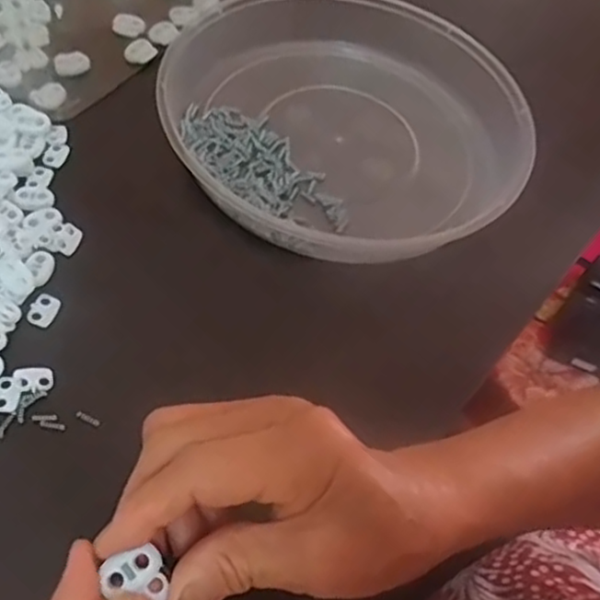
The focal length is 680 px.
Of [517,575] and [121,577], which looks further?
[517,575]

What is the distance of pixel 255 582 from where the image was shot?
0.23 meters

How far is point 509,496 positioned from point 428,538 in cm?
4.5

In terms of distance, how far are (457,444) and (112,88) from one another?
13.18 inches

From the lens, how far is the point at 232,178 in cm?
42.2

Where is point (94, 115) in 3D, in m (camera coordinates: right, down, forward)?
(-0.137, -0.122, 0.450)

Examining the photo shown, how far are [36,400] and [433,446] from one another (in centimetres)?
19.1

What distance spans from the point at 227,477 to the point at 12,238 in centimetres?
22.8

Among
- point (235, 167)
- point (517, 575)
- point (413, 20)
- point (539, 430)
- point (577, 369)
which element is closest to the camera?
point (539, 430)

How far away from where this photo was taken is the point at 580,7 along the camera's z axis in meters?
0.68

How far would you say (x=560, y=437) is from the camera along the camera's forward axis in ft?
0.99

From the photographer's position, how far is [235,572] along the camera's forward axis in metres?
0.23

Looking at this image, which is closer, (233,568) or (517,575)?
(233,568)

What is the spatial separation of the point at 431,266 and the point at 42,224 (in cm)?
23.4

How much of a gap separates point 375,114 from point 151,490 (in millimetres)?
344

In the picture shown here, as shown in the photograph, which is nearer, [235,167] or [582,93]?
[235,167]

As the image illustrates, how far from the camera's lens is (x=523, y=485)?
0.27m

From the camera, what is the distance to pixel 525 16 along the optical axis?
0.72 meters

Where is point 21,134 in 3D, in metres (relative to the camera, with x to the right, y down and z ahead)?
(-0.171, -0.101, 0.413)

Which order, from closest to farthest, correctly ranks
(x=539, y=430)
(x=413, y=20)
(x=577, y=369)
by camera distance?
(x=539, y=430), (x=413, y=20), (x=577, y=369)

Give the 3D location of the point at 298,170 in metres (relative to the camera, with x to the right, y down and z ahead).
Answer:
(-0.001, -0.083, 0.441)

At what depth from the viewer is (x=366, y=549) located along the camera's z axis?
0.23 meters

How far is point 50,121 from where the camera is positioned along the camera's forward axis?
16.66 inches
